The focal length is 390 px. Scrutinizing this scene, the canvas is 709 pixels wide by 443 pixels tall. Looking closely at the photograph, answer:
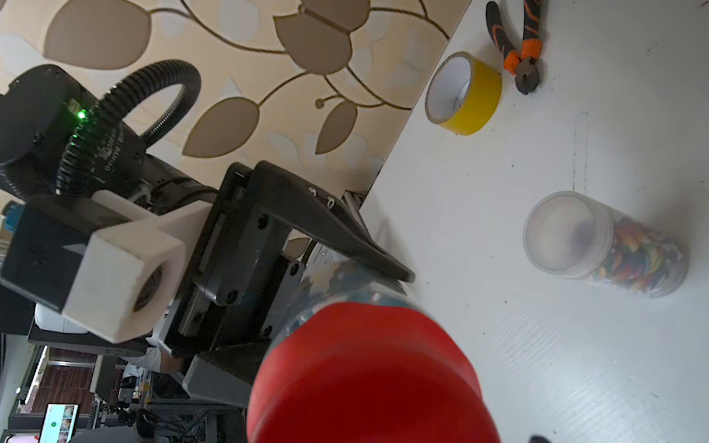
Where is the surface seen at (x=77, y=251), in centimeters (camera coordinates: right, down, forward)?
(-8.4, 0.8, 11.3)

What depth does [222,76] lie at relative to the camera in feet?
2.092

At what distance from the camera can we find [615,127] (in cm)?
38.3

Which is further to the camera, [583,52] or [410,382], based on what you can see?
[583,52]

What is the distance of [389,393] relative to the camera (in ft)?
0.275

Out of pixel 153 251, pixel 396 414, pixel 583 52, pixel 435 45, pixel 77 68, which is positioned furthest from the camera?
pixel 435 45

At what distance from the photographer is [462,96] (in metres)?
0.543

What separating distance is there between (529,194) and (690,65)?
160 millimetres

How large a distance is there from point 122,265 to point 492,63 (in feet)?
1.754

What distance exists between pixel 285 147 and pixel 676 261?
0.587 metres

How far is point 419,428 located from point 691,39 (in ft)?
1.351

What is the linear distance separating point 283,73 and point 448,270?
0.404 metres

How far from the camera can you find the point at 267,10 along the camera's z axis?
1.990 feet

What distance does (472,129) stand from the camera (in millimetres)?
534

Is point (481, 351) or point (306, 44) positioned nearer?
point (481, 351)

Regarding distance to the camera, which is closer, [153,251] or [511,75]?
[153,251]

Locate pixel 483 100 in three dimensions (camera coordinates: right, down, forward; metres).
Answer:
(0.159, -0.140, 0.509)

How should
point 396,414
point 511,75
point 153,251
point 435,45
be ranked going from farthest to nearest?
point 435,45 → point 511,75 → point 153,251 → point 396,414

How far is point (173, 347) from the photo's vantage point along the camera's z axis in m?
0.188

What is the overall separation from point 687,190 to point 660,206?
0.067ft

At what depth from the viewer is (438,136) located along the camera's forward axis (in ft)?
1.979

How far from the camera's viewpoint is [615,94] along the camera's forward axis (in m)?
0.389

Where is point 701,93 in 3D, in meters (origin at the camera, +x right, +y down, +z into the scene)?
(0.272, -0.093, 0.331)
